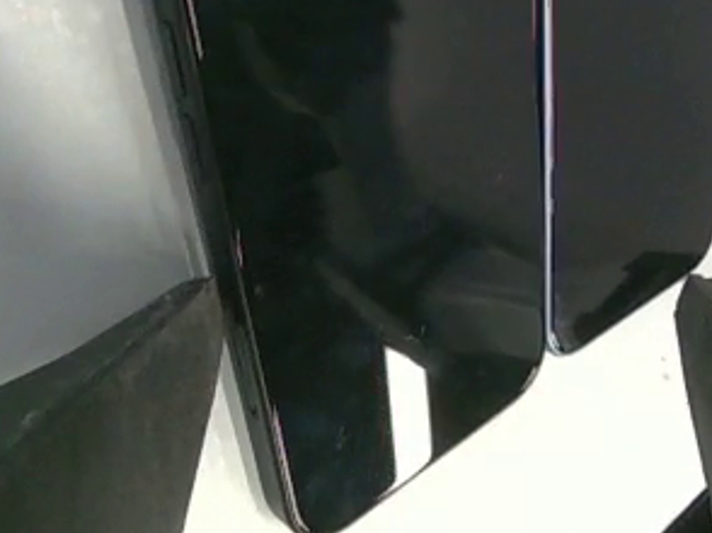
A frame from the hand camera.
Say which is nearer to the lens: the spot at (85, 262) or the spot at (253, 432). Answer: The spot at (85, 262)
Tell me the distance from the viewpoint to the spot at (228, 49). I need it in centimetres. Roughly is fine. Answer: 14 centimeters
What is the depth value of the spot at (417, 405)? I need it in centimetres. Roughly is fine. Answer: 19 centimeters
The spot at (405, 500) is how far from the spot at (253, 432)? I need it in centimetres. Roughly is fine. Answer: 5 centimeters
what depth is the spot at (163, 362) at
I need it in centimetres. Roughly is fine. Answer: 13 centimeters
